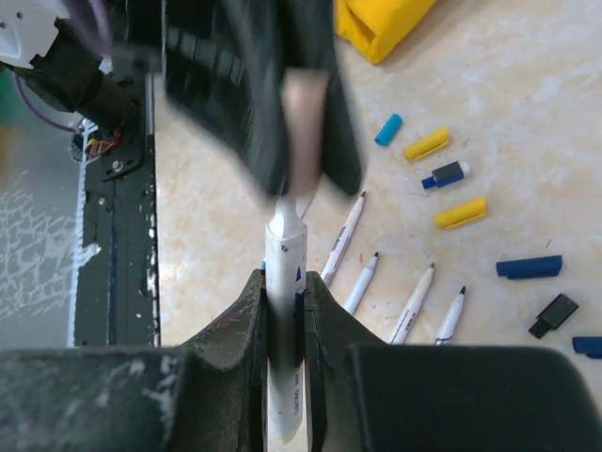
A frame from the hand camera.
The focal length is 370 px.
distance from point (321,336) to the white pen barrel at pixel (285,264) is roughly three centimetres
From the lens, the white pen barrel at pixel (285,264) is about eleven centimetres away.
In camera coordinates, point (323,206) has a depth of thirty-five centimetres.
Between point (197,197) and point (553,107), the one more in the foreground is point (553,107).
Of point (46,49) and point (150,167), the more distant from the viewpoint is point (150,167).
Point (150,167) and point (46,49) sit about sixteen centimetres from each other.
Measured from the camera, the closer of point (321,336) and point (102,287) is point (321,336).
